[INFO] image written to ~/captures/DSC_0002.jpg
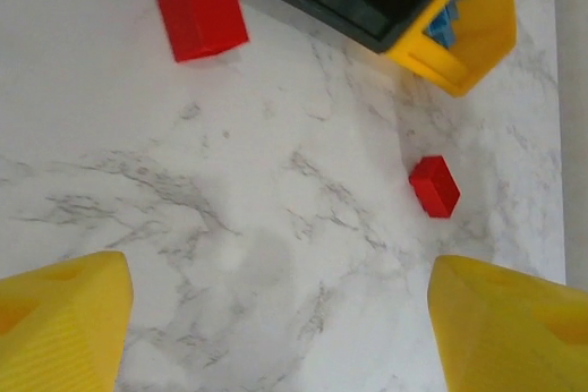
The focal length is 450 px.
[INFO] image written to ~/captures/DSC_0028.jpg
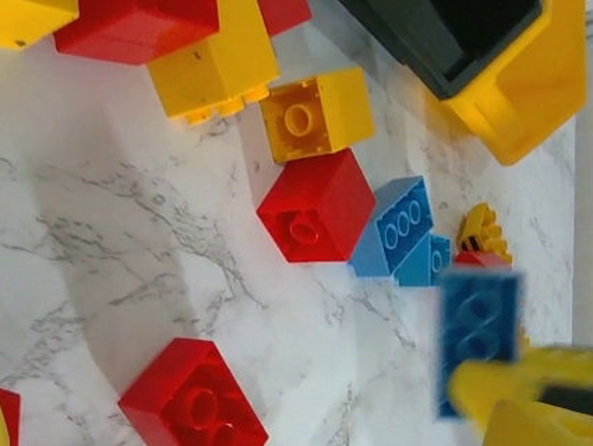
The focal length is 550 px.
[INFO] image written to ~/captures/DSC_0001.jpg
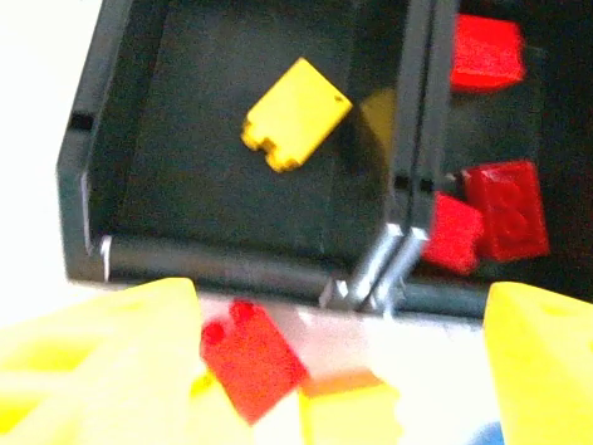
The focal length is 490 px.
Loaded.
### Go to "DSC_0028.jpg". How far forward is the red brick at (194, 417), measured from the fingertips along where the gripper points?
2.4 inches.

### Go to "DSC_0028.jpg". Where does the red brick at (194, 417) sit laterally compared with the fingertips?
Left by 0.7 inches.

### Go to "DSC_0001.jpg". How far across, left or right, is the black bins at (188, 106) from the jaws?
Left by 3.0 inches.

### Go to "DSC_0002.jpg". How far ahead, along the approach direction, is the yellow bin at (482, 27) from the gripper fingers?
13.3 inches.

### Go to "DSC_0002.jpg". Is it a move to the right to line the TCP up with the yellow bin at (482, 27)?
Yep.

